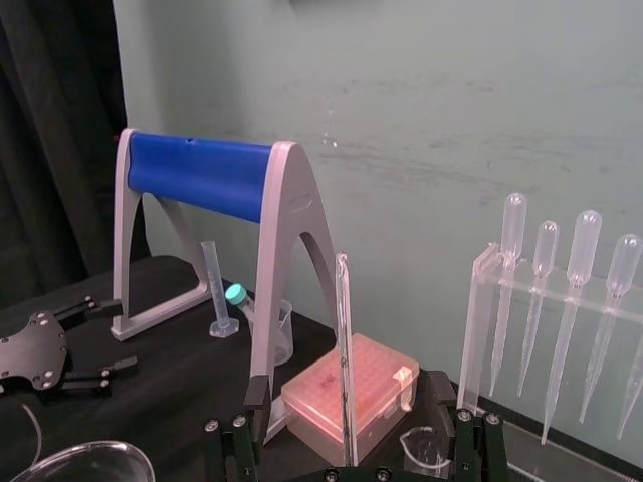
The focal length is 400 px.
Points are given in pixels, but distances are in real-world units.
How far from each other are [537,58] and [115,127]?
986 millimetres

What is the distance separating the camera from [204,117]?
1037mm

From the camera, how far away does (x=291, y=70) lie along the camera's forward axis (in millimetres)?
787

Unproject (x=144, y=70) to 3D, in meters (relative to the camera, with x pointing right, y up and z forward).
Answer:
(-0.531, 0.518, 1.149)

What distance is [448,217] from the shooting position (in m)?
0.66

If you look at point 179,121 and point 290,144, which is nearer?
point 290,144

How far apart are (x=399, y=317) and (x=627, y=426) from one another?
15.42 inches

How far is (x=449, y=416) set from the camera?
0.15 meters

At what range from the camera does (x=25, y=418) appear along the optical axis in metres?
0.43

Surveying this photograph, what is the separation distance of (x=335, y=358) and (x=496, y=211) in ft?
1.20

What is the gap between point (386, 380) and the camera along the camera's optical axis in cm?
37.9

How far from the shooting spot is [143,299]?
2.148 feet

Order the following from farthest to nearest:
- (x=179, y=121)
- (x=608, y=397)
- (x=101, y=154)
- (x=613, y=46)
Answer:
1. (x=179, y=121)
2. (x=101, y=154)
3. (x=608, y=397)
4. (x=613, y=46)

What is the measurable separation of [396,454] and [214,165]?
1.066 ft

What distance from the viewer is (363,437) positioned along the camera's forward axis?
1.145 feet

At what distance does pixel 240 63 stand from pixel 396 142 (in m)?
0.43

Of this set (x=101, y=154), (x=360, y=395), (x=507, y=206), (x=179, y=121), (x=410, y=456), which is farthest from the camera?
(x=179, y=121)

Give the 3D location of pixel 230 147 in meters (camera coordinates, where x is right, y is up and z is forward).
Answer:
(-0.089, 0.094, 0.371)

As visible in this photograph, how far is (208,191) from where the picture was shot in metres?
0.40

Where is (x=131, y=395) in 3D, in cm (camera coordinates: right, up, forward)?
(-22.5, -17.1, 45.5)

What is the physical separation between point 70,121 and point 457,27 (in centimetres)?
72.7

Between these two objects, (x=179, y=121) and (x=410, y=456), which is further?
(x=179, y=121)

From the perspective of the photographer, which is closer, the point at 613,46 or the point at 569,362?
the point at 613,46
